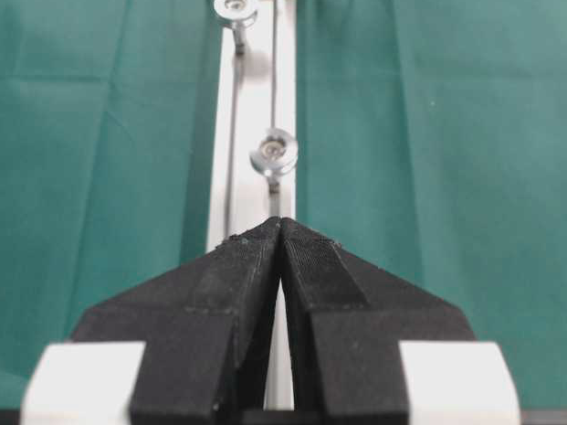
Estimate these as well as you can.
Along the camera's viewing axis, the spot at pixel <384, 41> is 586 mm out.
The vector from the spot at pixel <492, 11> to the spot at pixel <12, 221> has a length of 514 mm.
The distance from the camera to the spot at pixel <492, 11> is 612 mm.
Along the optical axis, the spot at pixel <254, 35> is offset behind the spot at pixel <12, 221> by 101 mm.
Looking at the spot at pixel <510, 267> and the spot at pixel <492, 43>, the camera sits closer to the spot at pixel <510, 267>.
